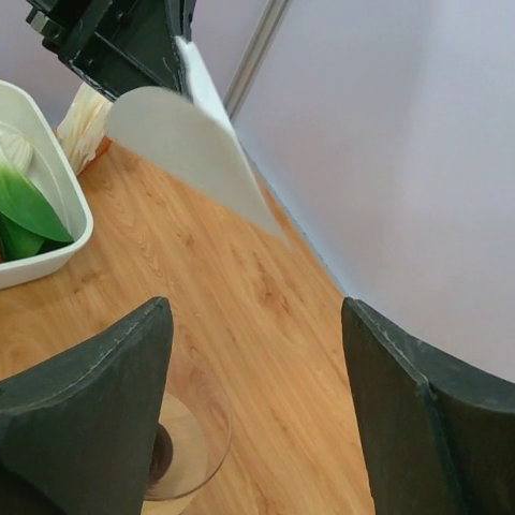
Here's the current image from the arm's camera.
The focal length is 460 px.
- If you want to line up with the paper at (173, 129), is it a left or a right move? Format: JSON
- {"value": "left"}
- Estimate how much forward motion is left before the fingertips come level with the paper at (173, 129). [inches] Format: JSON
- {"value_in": 4.3}
